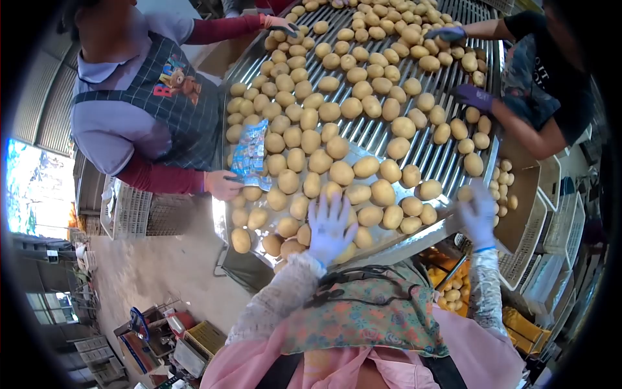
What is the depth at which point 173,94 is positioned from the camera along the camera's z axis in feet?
1.225

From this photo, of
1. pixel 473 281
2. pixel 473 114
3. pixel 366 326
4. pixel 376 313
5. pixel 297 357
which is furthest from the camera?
pixel 473 114

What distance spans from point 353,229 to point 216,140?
517 mm

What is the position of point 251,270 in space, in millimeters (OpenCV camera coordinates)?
(-340, 465, 1040)

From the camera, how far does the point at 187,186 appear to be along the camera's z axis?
0.508 m

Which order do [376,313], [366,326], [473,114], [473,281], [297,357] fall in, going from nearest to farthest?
1. [297,357]
2. [366,326]
3. [376,313]
4. [473,281]
5. [473,114]

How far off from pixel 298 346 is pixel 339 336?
2.11 inches

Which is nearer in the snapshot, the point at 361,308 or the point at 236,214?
the point at 361,308

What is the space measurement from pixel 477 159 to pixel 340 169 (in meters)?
0.418

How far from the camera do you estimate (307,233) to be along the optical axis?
1.727 feet

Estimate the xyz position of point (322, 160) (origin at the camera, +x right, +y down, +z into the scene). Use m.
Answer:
(0.031, -0.079, 0.545)

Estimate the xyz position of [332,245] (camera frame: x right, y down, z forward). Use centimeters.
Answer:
(5.2, 13.5, 46.7)

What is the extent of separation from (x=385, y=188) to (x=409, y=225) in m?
0.121

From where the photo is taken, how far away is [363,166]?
523 mm

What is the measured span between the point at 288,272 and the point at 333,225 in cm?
15.7

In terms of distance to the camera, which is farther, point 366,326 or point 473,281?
point 473,281

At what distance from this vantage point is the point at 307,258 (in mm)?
435

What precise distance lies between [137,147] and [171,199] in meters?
1.071

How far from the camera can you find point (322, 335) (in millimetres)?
208

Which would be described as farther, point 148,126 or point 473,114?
point 473,114

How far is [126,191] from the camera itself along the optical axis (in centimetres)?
84.5

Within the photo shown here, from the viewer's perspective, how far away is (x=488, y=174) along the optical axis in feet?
1.351

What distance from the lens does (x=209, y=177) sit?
0.550 m
